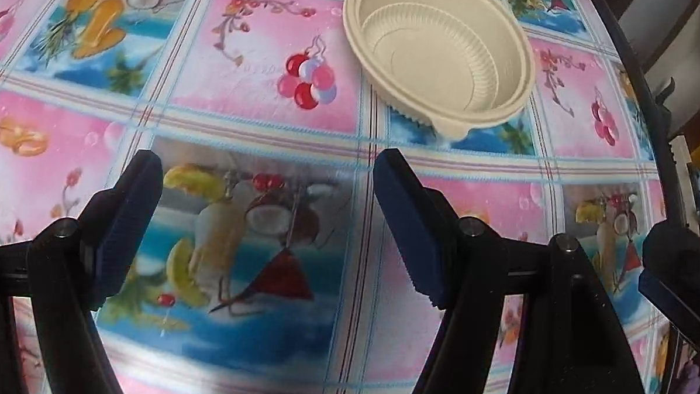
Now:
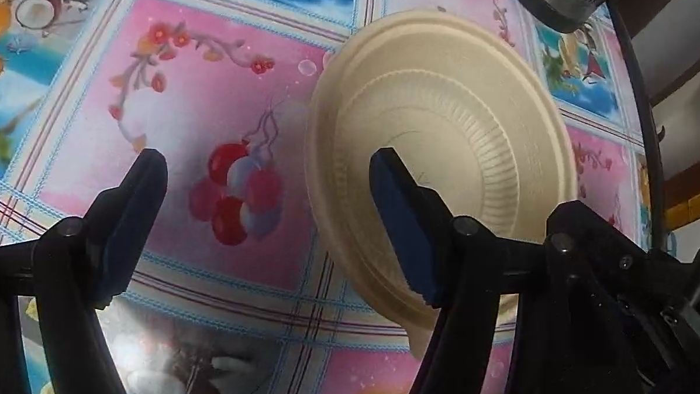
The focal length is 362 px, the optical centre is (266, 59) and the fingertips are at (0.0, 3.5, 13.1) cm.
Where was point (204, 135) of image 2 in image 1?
[279, 52]
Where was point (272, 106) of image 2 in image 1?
[319, 33]
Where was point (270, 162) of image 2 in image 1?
[324, 62]
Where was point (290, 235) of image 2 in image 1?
[346, 100]
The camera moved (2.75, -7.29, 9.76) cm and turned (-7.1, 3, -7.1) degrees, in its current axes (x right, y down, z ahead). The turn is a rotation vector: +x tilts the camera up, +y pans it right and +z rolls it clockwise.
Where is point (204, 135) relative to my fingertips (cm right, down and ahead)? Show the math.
In image 1: (279, 52)
Lens distortion: small
With the camera's turn undone = (279, 52) rotated by (7.1, -3, 7.1) degrees = (264, 7)
Disparity in y = 7 - 135 = -128 px
Pixels from centre = 7 - 59 = -52 px
Depth = (focal length * move down - pixels from centre * move ahead) / disparity = (362 * (-7.29) - (-52) * 9.76) / (-128) = (-2638.98 - (-507.52)) / (-128) = -2131.46 / (-128) = 16.7 cm
Right of the camera = (x - centre x) * depth / focal length = (204 - 266) * 16.7 / 362 = -2.9 cm
Down from the camera = (y - centre y) * depth / focal length = (135 - 59) * 16.7 / 362 = 3.5 cm
From the fingertips = (right, down, depth) - fingertips = (-2.9, 3.5, 16.7) - (0.0, 3.5, 13.1) = (-2.9, 0.0, 3.6) cm
If I closed now, would that point be between the fingertips? no
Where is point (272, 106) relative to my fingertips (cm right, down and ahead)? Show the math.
In image 1: (319, 33)
Lens distortion: small
With the camera's turn undone = (319, 33) rotated by (7.1, -3, 7.1) degrees = (306, -7)
Disparity in y = -7 - 106 = -113 px
Pixels from centre = -7 - 59 = -66 px
Depth = (focal length * move down - pixels from centre * move ahead) / disparity = (362 * (-7.29) - (-66) * 9.76) / (-113) = (-2638.98 - (-644.16)) / (-113) = -1994.82 / (-113) = 17.7 cm
Right of the camera = (x - centre x) * depth / focal length = (272 - 266) * 17.7 / 362 = 0.3 cm
Down from the camera = (y - centre y) * depth / focal length = (106 - 59) * 17.7 / 362 = 2.3 cm
From the fingertips = (right, down, depth) - fingertips = (0.3, 2.3, 17.7) - (0.0, 3.5, 13.1) = (0.3, -1.2, 4.6) cm
If I closed now, would that point be between the fingertips? no
